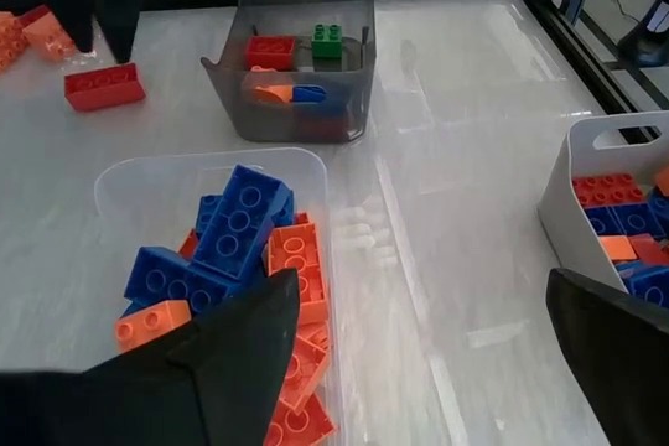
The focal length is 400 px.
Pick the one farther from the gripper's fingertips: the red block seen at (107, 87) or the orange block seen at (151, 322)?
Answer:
The red block.
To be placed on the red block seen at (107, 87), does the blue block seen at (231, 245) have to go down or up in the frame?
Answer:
Up.
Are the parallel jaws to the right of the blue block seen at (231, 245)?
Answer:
Yes.
